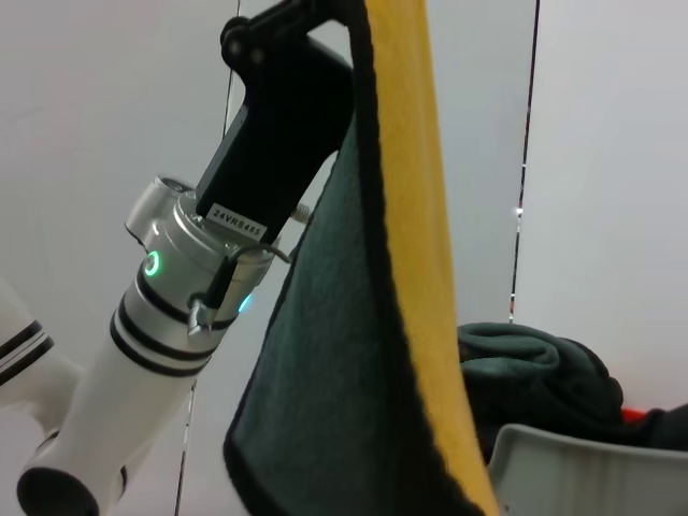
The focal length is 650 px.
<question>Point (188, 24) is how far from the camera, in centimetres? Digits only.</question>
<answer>78.1</answer>
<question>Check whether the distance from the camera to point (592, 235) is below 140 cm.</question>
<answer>yes</answer>
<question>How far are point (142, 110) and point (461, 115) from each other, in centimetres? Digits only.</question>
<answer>40.0</answer>
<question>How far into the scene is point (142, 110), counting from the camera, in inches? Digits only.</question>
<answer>29.8</answer>
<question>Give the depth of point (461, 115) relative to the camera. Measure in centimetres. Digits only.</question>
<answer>85.8</answer>
